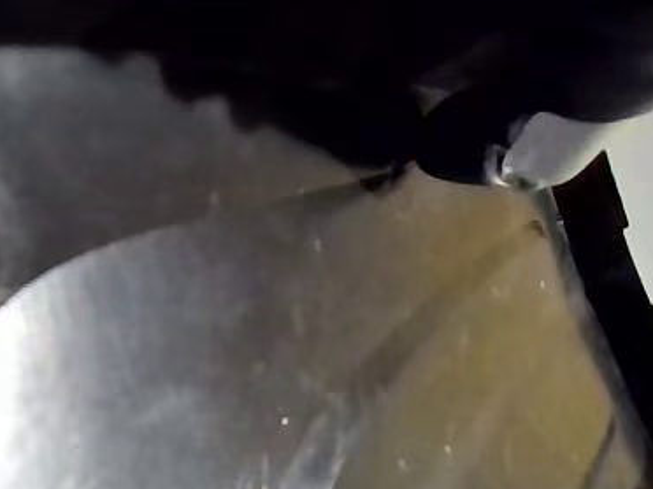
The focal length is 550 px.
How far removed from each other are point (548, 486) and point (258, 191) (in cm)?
10.5

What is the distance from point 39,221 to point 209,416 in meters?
0.033

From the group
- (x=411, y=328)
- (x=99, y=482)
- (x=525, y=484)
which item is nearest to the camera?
(x=99, y=482)

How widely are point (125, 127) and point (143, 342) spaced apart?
0.027 meters

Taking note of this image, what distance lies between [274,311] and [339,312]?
0.014 metres

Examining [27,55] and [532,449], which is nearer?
[27,55]

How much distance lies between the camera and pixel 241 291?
0.255 feet

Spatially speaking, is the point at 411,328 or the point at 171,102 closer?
the point at 171,102

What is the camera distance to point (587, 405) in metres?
0.153

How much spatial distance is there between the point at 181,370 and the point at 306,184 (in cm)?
4.0

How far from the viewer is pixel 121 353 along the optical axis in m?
0.063

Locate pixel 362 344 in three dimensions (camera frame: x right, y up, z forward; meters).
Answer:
(0.006, -0.017, 0.094)

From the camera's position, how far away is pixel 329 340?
0.089 meters

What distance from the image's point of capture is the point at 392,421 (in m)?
0.096

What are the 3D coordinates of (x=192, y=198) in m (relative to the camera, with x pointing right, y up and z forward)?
(-0.018, 0.006, 0.074)

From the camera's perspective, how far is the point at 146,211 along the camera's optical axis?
6.9 cm

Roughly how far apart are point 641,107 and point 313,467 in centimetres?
6.3

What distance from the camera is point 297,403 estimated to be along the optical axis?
8.3cm

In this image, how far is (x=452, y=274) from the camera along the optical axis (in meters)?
0.116

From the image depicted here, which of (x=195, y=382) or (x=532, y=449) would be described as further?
(x=532, y=449)

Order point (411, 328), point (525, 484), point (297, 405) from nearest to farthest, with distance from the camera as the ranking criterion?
point (297, 405), point (411, 328), point (525, 484)

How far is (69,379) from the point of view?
58 millimetres

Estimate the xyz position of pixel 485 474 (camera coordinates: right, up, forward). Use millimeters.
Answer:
(33, -48, 117)
